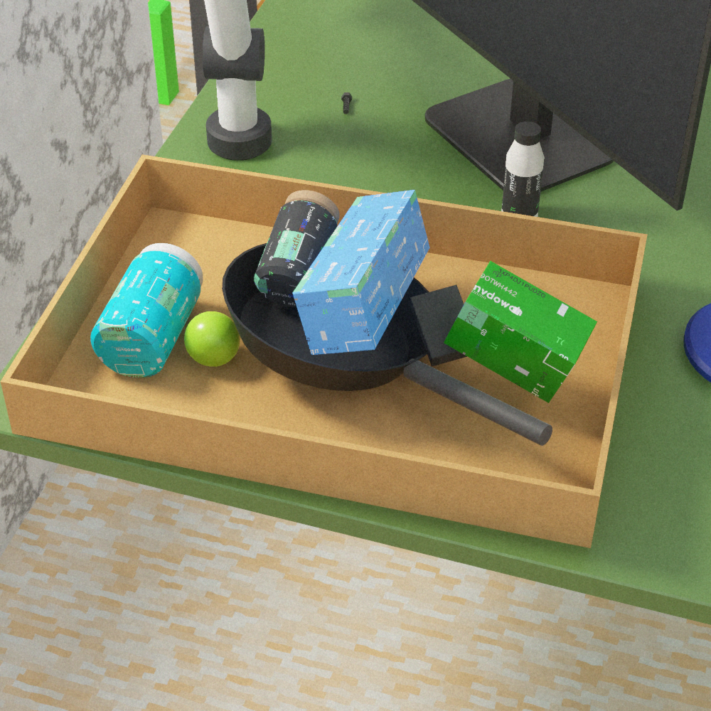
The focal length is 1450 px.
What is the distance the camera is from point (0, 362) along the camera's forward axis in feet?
7.575

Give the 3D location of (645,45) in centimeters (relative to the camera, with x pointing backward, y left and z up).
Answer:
(-159.0, -31.7, 33.9)

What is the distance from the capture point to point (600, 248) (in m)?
1.648

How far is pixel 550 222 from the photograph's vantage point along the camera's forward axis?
1641 mm

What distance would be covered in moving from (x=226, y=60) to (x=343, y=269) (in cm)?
43.8

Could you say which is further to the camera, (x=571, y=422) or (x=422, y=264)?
(x=422, y=264)

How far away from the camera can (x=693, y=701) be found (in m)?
2.258

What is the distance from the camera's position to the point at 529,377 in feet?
4.817

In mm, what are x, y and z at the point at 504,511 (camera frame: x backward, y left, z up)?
(-1393, -143, -149)

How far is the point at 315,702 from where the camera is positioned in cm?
225.6

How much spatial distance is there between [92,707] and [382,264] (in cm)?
108.9

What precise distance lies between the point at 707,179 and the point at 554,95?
22.6cm

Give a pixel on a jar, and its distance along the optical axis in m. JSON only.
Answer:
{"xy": [295, 244], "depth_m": 1.547}

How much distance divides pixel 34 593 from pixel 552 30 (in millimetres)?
1285

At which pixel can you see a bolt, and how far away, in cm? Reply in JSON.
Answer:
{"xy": [346, 102], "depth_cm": 193.4}

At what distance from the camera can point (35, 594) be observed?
2.406 meters

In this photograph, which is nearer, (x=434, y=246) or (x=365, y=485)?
(x=365, y=485)

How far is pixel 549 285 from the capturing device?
1673 millimetres

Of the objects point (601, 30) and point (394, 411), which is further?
point (601, 30)
